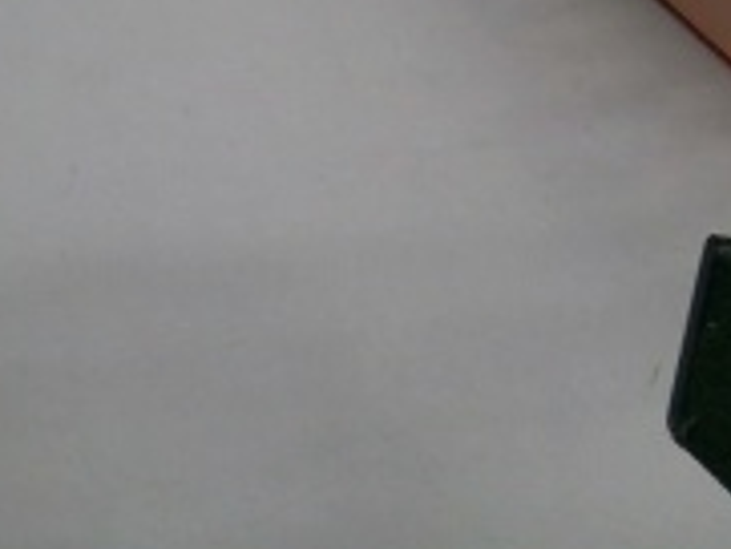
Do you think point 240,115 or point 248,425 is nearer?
point 248,425

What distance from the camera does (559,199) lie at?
188 mm

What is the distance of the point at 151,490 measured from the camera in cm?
13.0

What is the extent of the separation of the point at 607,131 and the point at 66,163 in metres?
0.116

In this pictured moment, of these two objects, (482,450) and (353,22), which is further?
(353,22)

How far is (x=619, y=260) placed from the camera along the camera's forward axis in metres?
0.180

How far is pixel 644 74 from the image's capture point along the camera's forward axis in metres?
0.220

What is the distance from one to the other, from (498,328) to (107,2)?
0.121m

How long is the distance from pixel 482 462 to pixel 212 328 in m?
0.049

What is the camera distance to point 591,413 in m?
0.156

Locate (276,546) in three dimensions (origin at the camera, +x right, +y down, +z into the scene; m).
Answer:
(-0.013, 0.040, 0.129)

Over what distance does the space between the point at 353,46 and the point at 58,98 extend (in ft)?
0.237

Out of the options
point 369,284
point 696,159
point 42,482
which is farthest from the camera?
point 696,159

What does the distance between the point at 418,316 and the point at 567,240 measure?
0.037 metres

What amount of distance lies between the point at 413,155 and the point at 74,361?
86mm

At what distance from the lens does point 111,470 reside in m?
0.130

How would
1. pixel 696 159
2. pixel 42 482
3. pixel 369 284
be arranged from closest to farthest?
1. pixel 42 482
2. pixel 369 284
3. pixel 696 159

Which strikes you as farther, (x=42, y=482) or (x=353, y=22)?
(x=353, y=22)

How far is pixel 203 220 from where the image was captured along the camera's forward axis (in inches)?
6.57

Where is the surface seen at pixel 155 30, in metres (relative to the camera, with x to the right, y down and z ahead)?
(-0.050, -0.058, 0.202)

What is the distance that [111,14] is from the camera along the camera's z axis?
201 mm

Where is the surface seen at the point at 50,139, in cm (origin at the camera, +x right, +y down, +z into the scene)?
(-6.4, -2.8, 16.9)

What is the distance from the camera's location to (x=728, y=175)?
0.657 ft
